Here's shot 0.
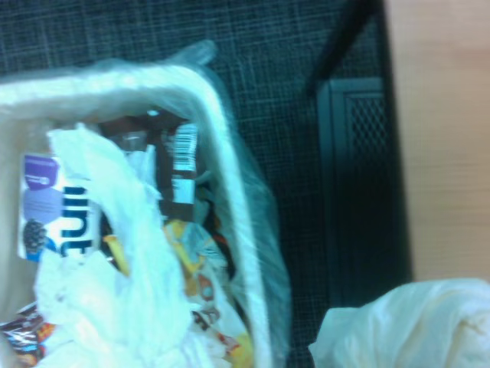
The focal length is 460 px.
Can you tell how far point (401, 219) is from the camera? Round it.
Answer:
~32 cm
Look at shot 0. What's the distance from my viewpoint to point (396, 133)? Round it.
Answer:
~32 cm
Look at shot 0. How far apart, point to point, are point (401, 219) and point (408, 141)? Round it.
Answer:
~5 cm
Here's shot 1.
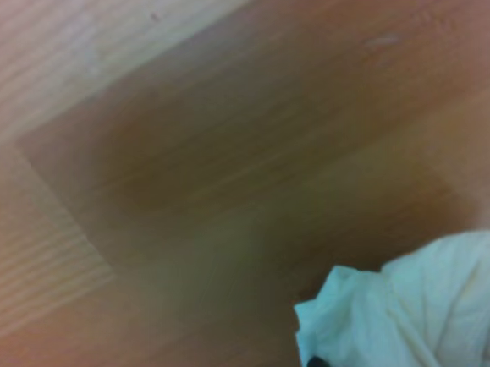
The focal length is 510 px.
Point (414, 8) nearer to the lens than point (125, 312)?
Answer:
Yes
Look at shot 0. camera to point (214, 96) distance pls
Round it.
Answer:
~35 cm
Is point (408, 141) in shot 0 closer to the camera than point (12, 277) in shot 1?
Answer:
No
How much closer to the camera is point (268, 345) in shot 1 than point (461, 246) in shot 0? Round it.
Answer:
16 cm
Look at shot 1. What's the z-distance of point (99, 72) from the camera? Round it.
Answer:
~12 cm
